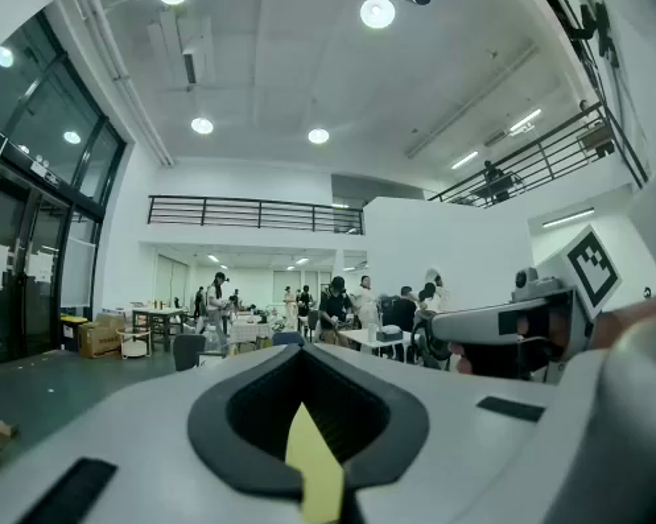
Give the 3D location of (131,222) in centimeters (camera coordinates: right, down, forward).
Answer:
(-432.7, -85.0, 310.2)

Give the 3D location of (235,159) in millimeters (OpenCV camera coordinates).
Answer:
(-2534, -2922, 4801)

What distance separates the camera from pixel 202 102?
315.6cm

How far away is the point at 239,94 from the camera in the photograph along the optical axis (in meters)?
3.29

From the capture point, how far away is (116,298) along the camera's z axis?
106.21 inches

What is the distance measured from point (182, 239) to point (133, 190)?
5.423ft

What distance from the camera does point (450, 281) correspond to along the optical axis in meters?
3.29

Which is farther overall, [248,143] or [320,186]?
[320,186]

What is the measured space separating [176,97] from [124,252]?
3670mm

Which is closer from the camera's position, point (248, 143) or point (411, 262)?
point (411, 262)

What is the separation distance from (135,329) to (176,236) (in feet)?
7.72

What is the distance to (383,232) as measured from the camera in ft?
16.21

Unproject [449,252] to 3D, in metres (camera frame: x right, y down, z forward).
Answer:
(2.152, -0.144, 3.356)

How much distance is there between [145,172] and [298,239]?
433.7 centimetres

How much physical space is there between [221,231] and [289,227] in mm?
1812

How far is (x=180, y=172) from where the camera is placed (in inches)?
167.03

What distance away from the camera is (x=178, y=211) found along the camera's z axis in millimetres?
4121

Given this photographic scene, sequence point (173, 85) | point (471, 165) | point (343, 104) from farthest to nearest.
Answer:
point (471, 165), point (343, 104), point (173, 85)

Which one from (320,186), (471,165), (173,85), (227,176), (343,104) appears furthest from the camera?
(471,165)

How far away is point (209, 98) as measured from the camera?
3138 millimetres

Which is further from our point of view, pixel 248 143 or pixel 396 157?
pixel 396 157

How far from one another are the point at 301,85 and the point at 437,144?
15.687ft

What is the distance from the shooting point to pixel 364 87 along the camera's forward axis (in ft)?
12.25
